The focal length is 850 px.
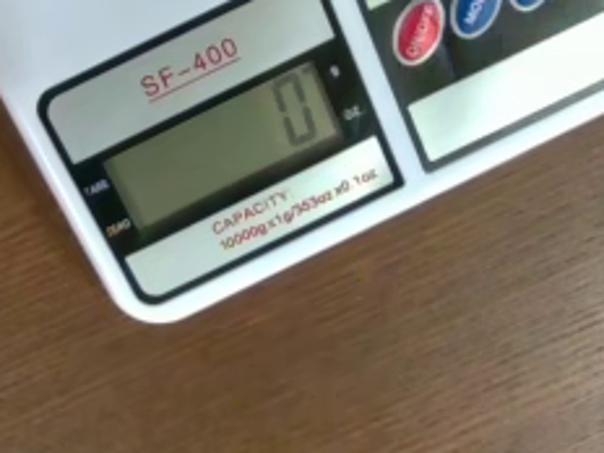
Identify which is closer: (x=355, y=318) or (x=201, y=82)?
(x=201, y=82)

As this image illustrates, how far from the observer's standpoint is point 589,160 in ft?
0.734

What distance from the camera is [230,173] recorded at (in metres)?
0.191

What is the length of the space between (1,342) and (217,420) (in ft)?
0.193

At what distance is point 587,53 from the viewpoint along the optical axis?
0.660 feet

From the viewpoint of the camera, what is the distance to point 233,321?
21.6 cm

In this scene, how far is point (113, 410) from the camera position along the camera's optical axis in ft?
0.708

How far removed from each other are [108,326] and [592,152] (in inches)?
5.19

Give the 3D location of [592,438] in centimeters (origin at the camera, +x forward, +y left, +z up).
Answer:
(23.9, -7.9, -5.8)

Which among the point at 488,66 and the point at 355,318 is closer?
the point at 488,66

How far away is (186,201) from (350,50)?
0.050 meters

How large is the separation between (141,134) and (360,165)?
51mm

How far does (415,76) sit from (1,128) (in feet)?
0.324

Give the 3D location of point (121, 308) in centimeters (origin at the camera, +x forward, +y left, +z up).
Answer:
(21.1, 4.6, -2.1)

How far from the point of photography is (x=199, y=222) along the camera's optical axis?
0.193 meters

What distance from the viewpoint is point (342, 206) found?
19.9cm

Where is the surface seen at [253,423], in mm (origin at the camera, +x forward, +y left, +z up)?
(222, 13, -51)

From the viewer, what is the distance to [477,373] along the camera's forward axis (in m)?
0.230

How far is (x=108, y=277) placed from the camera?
0.630ft

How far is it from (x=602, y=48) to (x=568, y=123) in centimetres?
1.9

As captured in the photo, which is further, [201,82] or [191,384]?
[191,384]
